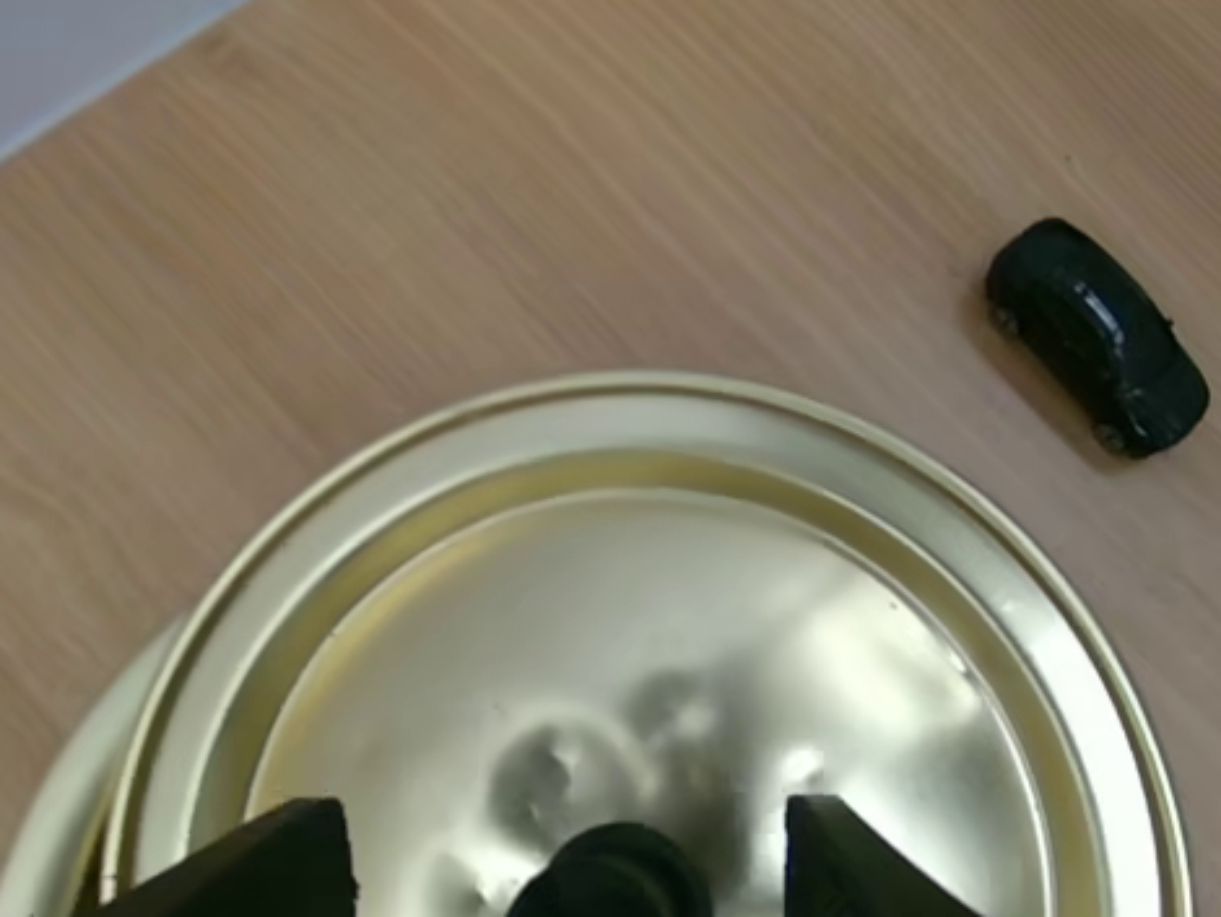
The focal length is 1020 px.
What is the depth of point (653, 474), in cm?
15.7
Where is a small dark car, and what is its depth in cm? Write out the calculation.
Location: (1058, 292)
Endpoints: (1011, 242), (1185, 435)
Apparent span = sqrt((1185 - 1011)**2 + (435 - 242)**2) = 260 px
Actual span ~ 6.7 cm
Distance from the camera = focal length * actual span / apparent span = 1020 * 6.7 / 260 = 26.3 cm
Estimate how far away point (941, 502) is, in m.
0.147
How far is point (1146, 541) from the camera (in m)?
0.266
